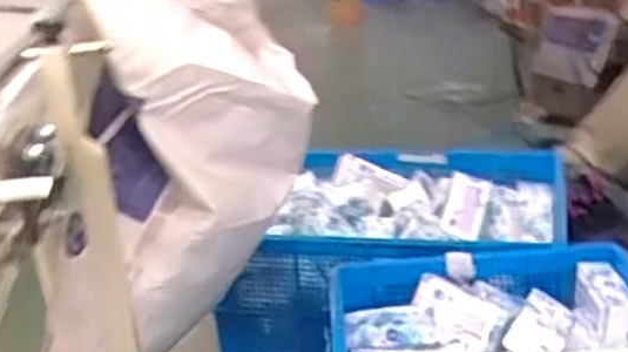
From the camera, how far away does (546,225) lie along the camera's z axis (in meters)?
1.688

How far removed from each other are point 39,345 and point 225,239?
66.5 centimetres

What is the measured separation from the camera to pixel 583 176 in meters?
2.448

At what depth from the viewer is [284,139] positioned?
132.4 cm

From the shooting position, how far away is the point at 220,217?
1.326 m

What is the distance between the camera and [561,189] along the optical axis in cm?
190.1

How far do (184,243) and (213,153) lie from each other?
5.95 inches

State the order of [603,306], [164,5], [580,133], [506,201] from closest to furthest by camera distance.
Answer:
1. [164,5]
2. [603,306]
3. [506,201]
4. [580,133]

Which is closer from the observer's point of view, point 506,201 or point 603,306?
point 603,306

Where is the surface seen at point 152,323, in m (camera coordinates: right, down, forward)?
(-0.253, 0.230, 1.325)

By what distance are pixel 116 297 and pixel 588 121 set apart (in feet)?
6.410

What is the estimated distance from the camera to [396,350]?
144.5 centimetres

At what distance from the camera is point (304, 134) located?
1.315m

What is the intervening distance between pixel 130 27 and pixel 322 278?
26.96 inches

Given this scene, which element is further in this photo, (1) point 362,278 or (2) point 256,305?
(2) point 256,305

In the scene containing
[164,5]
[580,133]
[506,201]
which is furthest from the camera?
[580,133]

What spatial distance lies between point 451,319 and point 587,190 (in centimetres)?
111.6

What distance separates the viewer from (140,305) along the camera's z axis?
130.7 cm

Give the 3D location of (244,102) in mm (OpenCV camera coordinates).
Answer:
(-104, -110, 1265)

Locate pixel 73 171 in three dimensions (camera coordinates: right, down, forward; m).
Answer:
(-0.302, -0.005, 1.062)

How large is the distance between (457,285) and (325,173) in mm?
588

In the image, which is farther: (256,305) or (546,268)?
(256,305)

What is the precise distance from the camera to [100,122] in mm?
1293
